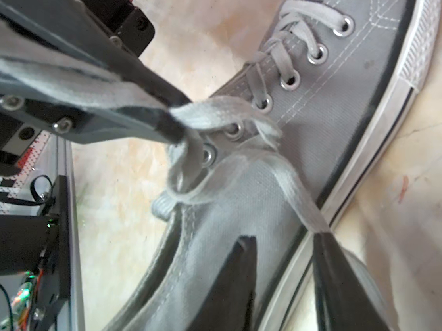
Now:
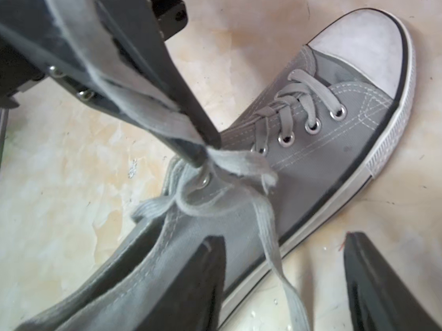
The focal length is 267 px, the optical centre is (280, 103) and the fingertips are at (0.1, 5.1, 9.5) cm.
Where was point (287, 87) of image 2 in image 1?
[277, 27]
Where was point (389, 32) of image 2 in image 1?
out of view
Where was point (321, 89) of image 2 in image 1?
[314, 8]
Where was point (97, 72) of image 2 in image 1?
out of view
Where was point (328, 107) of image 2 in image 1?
[329, 25]
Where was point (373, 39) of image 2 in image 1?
out of view
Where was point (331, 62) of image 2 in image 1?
out of view
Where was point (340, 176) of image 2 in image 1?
[369, 101]
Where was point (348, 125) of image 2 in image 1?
[360, 35]
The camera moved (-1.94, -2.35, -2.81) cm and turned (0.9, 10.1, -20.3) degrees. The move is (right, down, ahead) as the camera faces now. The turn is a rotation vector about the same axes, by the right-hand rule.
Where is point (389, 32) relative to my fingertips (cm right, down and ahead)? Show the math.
Match in image 1: out of view, so can't triangulate
Depth ≈ 17.3 cm
Right of the camera ≈ 7.1 cm
Down from the camera ≈ -4.3 cm
Offset = (right, down, depth) - fingertips = (7.1, -4.3, 17.3) - (0.1, 5.1, 9.5) = (7.0, -9.4, 7.8) cm
Between the fingers? no
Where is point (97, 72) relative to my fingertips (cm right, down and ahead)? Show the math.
Match in image 1: out of view, so can't triangulate
Depth ≈ 7.5 cm
Right of the camera = (x - centre x) * depth / focal length = (97 - 280) * 7.5 / 267 = -5.1 cm
Down from the camera = (y - centre y) * depth / focal length = (72 - 103) * 7.5 / 267 = -0.9 cm
Offset = (right, down, depth) - fingertips = (-5.1, -0.9, 7.5) - (0.1, 5.1, 9.5) = (-5.2, -6.0, -2.0) cm
Between the fingers? no
